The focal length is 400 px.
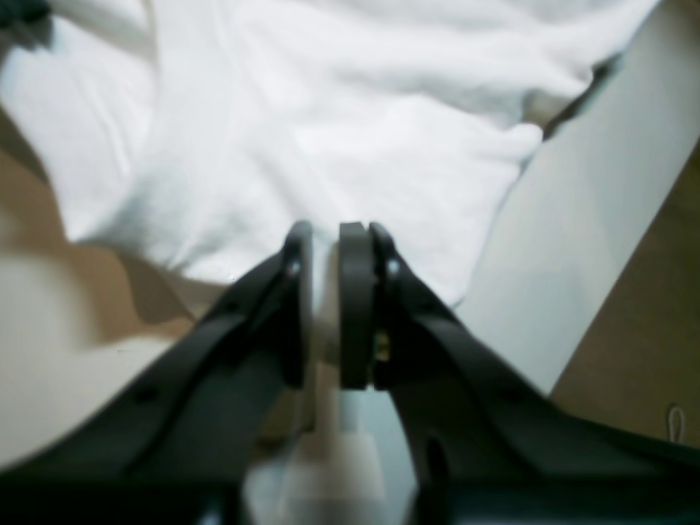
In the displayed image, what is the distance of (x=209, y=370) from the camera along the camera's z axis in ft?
0.221

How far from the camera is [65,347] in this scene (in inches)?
5.20

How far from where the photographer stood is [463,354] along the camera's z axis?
2.77 inches

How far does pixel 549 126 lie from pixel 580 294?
2.99 inches

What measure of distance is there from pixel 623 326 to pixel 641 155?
0.909m

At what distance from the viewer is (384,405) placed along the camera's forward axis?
0.141 metres

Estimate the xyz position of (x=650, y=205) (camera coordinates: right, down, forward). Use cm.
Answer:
(13.4, -2.5, 18.0)

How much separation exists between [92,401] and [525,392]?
135mm

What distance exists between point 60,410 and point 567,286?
0.197 m

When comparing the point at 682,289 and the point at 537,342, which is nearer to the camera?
the point at 537,342

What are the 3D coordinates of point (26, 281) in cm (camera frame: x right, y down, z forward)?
(-11.4, 0.7, 13.4)

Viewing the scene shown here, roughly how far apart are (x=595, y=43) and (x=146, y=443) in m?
0.218

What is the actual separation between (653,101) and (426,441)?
0.666ft

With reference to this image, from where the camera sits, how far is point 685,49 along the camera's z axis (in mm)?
201

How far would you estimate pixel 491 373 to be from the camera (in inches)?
2.63

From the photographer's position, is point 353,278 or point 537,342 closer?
point 353,278

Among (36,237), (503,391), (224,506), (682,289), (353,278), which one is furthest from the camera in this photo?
(682,289)

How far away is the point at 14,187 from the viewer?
0.140 meters

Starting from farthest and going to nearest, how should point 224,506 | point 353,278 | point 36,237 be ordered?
point 36,237 > point 353,278 > point 224,506

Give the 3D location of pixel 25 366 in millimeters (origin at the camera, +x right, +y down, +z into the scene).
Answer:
(-110, 35, 129)

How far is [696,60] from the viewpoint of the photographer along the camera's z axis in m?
0.200

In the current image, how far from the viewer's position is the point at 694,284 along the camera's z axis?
0.970 meters

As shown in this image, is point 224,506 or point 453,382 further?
point 453,382
